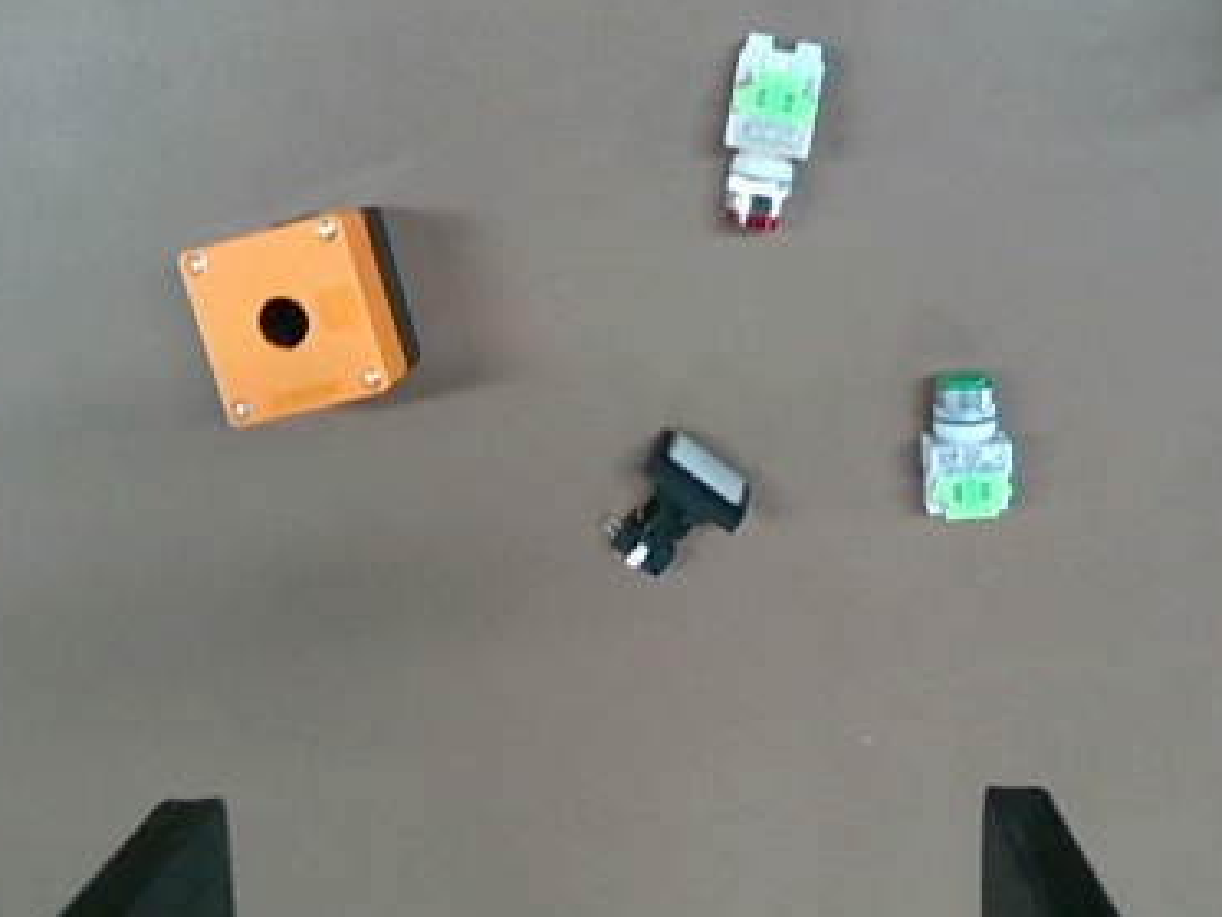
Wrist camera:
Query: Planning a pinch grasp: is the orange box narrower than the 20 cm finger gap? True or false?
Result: true
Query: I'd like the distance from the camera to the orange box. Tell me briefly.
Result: About 52.9 cm.
